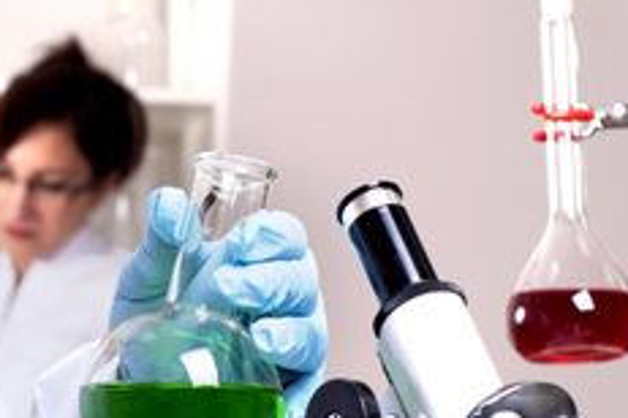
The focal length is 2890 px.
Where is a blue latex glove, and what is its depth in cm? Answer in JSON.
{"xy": [237, 286], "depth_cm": 131.4}
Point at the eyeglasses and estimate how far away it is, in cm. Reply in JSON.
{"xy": [36, 183], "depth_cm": 312.7}
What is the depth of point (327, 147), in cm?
317.5
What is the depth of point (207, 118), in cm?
330.7
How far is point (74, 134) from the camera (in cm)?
306.9
